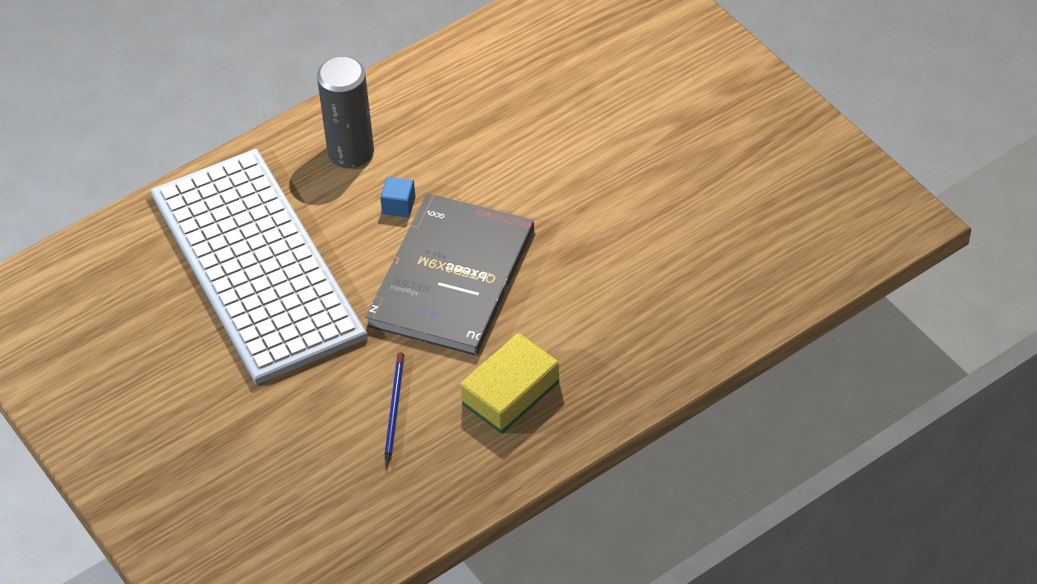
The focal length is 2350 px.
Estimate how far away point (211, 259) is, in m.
2.567
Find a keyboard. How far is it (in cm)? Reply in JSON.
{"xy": [258, 266], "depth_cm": 255.8}
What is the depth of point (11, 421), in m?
2.467
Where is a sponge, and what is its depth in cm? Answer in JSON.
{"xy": [509, 382], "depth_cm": 242.6}
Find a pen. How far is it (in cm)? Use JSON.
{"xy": [394, 407], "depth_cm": 244.6}
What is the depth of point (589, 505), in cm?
320.6
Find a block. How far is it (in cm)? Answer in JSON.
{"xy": [398, 197], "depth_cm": 259.6}
